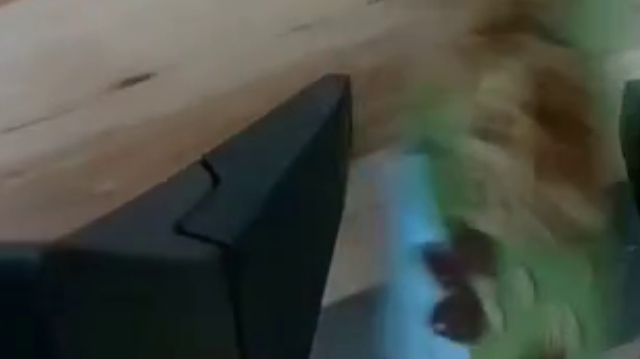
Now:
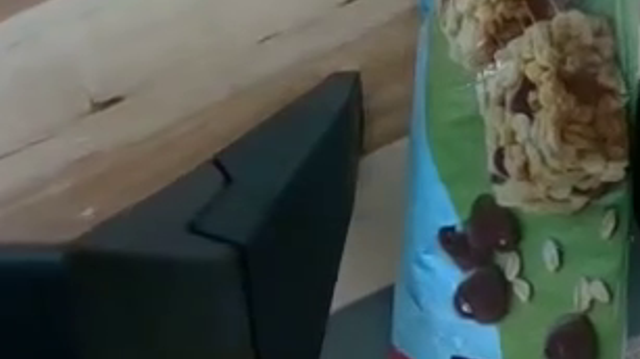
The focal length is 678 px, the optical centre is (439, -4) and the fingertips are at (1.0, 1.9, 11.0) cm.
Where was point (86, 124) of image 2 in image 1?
[110, 99]
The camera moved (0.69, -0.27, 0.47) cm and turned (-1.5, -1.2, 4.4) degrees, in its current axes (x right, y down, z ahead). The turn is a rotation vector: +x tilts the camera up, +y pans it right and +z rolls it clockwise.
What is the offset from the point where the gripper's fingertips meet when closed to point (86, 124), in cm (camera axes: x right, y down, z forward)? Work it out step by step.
Match in image 1: (110, 99)
Lens distortion: small
With the camera's turn undone = (110, 99) rotated by (1.5, 1.2, -4.4) degrees = (137, 104)
Parallax in x = 137 - 86 = 51 px
Pixels from centre = 137 - 439 = -302 px
Depth = (focal length * move right - pixels from centre * move ahead) / parallax = (678 * 0.69 - (-302) * 0.47) / 51 = (467.82 - (-141.94)) / 51 = 609.76 / 51 = 12.0 cm
Right of the camera = (x - centre x) * depth / focal length = (86 - 439) * 12.0 / 678 = -6.2 cm
Down from the camera = (y - centre y) * depth / focal length = (124 - (-4)) * 12.0 / 678 = 2.3 cm
From the fingertips = (right, down, depth) - fingertips = (-6.2, 2.3, 12.0) - (1.0, 1.9, 11.0) = (-7.2, 0.4, 1.0) cm
Between the fingers? no
